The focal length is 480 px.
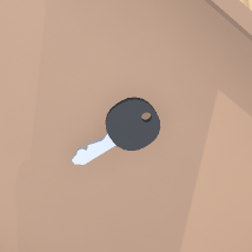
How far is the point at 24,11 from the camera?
17.5cm

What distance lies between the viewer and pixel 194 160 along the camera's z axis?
0.661 feet

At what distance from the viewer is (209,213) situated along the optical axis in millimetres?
211

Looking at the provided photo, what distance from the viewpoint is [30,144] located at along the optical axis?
194 millimetres

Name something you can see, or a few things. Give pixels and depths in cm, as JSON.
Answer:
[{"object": "key", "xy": [124, 130], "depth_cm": 19.1}, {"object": "tray", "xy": [29, 72], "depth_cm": 18.4}]
